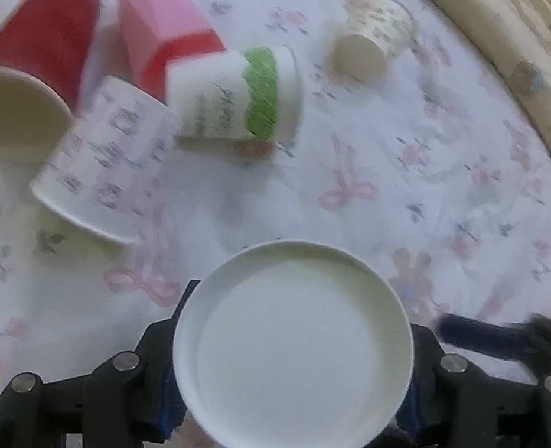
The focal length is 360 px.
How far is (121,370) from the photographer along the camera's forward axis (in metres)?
0.076

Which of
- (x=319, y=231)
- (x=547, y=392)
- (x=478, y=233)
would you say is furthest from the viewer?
(x=478, y=233)

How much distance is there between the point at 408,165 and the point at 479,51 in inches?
10.29

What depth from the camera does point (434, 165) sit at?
13.01 inches

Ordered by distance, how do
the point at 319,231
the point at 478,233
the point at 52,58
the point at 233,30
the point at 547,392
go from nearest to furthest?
the point at 547,392 → the point at 52,58 → the point at 319,231 → the point at 233,30 → the point at 478,233

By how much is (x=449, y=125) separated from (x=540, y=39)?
0.346 m

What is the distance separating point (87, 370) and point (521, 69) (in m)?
0.560

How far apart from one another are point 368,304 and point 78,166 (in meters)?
0.144

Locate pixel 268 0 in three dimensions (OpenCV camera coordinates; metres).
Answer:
(-0.009, -0.224, 0.317)

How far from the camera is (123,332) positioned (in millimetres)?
198

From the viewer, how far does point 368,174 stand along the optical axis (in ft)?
0.976

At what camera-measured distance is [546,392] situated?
0.060m

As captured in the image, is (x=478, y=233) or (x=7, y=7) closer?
(x=7, y=7)

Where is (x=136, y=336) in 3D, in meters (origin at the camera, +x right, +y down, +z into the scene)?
(-0.084, 0.068, 0.201)

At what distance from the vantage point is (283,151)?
27.6 cm

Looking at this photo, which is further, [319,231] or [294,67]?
[319,231]

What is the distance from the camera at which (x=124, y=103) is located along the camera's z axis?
0.525 feet

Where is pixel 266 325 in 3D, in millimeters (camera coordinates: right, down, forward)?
(-2, 22, 77)

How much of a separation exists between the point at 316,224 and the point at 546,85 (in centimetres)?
40.1

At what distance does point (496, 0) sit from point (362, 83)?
29.8cm

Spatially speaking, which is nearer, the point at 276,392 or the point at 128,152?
the point at 276,392

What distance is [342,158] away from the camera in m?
0.292

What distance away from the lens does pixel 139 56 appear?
0.677 ft
